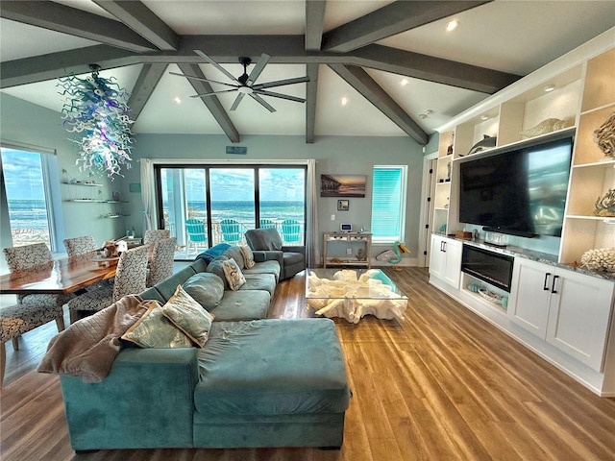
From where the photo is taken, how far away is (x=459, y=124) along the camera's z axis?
140 inches

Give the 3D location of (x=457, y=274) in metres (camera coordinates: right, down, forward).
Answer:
(2.16, 0.63, 3.47)

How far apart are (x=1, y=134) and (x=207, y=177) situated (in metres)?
2.81

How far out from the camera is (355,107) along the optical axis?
4270 millimetres

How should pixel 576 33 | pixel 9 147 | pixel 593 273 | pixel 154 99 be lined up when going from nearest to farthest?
1. pixel 593 273
2. pixel 576 33
3. pixel 9 147
4. pixel 154 99

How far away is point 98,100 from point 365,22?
3.10 meters

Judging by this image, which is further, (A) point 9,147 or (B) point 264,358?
(A) point 9,147

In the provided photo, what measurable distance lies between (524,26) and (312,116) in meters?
2.76

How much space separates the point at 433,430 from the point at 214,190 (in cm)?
528

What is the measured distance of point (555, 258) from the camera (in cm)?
225

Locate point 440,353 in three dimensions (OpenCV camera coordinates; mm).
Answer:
(1251, 1161, 2271)

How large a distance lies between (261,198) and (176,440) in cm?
450

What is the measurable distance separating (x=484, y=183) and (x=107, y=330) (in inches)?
160

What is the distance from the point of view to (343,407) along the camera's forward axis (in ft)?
4.26

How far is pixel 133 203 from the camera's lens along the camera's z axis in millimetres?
5277

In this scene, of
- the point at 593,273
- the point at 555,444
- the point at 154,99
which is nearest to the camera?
the point at 555,444

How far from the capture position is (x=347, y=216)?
5293 mm

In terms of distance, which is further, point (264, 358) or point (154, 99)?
point (154, 99)

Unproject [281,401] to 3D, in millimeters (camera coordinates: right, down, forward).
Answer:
(-140, 912, 1284)

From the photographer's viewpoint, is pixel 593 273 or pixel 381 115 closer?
pixel 593 273

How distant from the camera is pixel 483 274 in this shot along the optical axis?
119 inches

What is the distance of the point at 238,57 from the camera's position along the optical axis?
2695 mm

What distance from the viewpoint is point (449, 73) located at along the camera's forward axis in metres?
2.87
